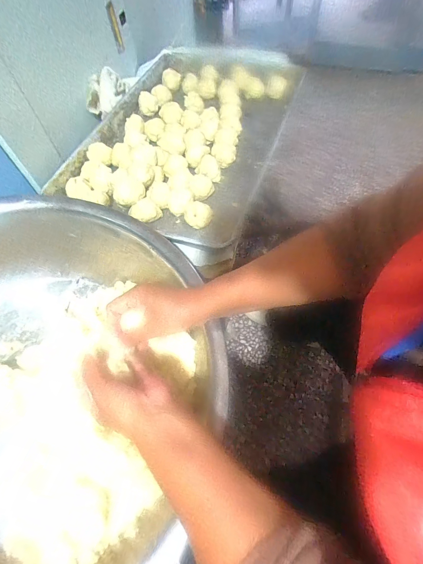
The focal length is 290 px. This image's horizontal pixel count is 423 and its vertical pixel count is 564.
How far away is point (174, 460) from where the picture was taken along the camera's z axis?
264 millimetres

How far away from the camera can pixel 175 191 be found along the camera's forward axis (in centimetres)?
54.4

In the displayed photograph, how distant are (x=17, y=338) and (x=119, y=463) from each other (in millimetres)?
278

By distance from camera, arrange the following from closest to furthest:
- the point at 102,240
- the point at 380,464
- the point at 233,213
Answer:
the point at 380,464, the point at 102,240, the point at 233,213

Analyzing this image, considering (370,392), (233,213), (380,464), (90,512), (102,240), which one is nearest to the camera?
(380,464)

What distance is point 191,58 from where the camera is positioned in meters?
0.783

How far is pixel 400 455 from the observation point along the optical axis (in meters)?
0.141

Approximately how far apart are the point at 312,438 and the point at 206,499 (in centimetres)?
53.5

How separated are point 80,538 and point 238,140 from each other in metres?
0.715

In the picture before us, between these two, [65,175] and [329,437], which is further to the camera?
[329,437]

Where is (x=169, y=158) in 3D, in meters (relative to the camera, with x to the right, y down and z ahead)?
(-0.086, -0.256, 0.595)

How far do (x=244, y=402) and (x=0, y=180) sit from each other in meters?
0.686

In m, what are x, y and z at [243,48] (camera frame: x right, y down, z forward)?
(0.181, -1.308, 1.605)

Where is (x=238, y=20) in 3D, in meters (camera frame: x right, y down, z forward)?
(0.141, -1.372, 1.503)

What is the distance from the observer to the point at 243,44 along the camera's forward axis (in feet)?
5.212

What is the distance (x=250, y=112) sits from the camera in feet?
2.367

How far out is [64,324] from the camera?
1.650 ft

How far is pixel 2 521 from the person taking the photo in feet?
1.239

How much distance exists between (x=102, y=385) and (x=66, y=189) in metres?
0.411

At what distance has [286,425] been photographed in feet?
2.276

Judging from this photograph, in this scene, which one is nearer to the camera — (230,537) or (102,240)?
(230,537)

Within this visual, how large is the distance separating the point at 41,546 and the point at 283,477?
1.584ft

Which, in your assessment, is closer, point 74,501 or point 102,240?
point 74,501
